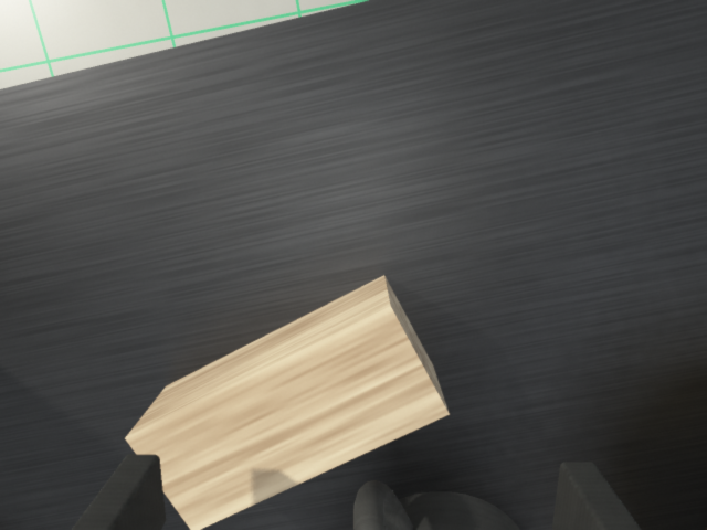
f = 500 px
What is the true 3D distance from the spot at pixel 181,33 to the block seen at 291,405 in inches?

Around 5.1 inches

Where along the depth axis is the spot at pixel 253,432, counting from the camera in inches?

Around 6.4 inches

For this image, determine the depth of the block seen at 291,405. Use inches.

Around 6.3 inches

Please compute the straight-line distance between the spot at pixel 529,84 and the spot at pixel 96,469. Use inches.

Around 8.9 inches

Say whether the spot at pixel 529,84 is located less than 3 inches from the camera that shot this.

No

From the camera's point of view, is the spot at pixel 235,357 more than 9 inches away?

No

The spot at pixel 582,265 is how far from the spot at pixel 253,432 in inches?

Around 5.2 inches

